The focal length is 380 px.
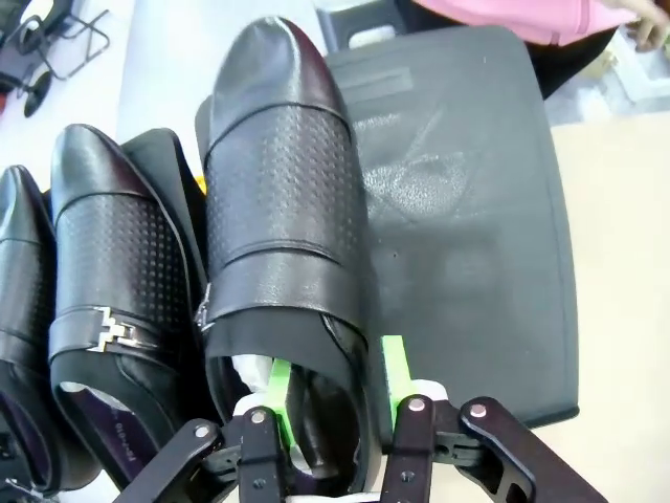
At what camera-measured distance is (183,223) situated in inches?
9.00

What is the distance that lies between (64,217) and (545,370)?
0.322 meters

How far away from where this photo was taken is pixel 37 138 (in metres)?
1.756

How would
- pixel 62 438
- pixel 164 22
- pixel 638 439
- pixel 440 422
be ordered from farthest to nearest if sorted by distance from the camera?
1. pixel 164 22
2. pixel 638 439
3. pixel 62 438
4. pixel 440 422

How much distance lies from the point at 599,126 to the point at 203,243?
0.346m

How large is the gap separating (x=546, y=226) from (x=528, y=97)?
0.075 m

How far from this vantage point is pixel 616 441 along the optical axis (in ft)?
0.789

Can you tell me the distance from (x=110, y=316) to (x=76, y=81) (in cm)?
238.1

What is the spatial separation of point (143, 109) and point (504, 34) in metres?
1.755

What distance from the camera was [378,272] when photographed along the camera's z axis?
8.62 inches

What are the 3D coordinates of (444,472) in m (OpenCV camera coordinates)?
(0.089, 0.179, 0.274)

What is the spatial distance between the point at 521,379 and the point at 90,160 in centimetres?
31.0

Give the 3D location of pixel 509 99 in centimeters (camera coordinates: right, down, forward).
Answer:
(9.8, -9.0, 18.8)

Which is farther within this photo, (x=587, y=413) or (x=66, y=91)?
(x=66, y=91)

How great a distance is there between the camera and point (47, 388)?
0.695 feet

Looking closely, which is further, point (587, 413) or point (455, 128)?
point (587, 413)

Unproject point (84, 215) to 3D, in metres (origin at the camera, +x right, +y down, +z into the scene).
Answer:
(-0.155, -0.026, 0.195)

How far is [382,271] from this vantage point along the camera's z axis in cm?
21.9

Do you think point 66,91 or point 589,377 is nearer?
point 589,377

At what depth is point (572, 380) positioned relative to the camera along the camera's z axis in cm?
20.4

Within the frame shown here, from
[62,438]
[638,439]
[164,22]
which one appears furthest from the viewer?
[164,22]

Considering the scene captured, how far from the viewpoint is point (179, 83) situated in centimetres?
148.5

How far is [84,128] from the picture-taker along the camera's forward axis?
0.213 m
